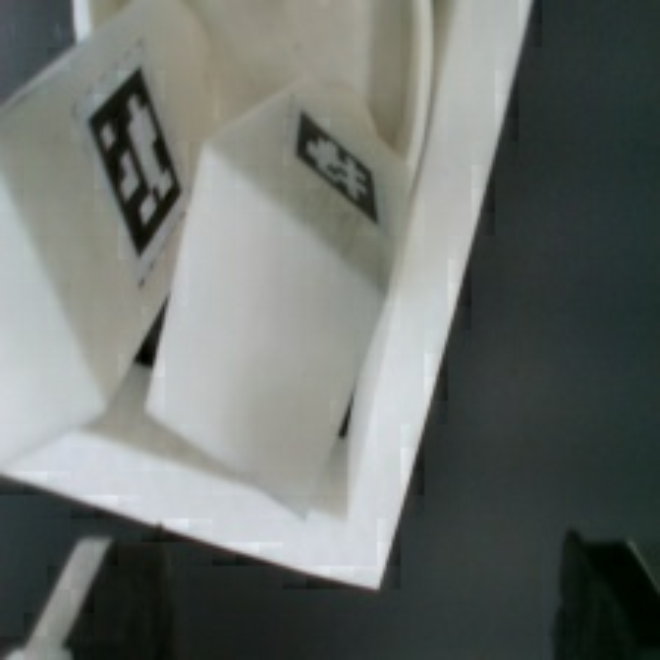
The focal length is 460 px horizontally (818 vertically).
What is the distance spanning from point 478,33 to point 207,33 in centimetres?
8.3

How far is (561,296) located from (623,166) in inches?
1.39

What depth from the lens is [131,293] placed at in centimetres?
10.3

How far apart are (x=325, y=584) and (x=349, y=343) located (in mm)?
171

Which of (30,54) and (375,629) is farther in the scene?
(375,629)

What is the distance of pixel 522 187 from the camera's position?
0.587 ft

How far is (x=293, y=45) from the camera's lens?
15.3 cm

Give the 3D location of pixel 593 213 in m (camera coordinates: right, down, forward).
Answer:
(0.101, -0.024, 0.182)

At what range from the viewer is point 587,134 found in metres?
0.173

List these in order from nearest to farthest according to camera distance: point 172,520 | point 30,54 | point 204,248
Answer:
point 204,248 → point 30,54 → point 172,520

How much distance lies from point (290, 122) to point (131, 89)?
3.9 centimetres

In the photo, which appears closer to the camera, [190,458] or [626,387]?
[190,458]

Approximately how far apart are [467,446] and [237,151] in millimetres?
163

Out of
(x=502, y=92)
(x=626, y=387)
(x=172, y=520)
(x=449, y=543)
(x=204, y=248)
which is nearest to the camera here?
(x=204, y=248)

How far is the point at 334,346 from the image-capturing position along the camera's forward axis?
8.7 cm

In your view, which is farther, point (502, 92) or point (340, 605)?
point (340, 605)

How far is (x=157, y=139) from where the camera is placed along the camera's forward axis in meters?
0.117

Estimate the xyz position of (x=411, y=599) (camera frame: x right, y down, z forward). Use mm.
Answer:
(40, 81, 245)

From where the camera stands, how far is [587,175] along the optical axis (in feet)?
0.584

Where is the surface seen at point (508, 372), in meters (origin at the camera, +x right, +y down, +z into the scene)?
(0.076, 0.012, 0.204)

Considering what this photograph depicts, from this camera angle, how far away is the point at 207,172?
0.077 metres

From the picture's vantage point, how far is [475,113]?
139 millimetres

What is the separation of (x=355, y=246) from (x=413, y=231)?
68 mm
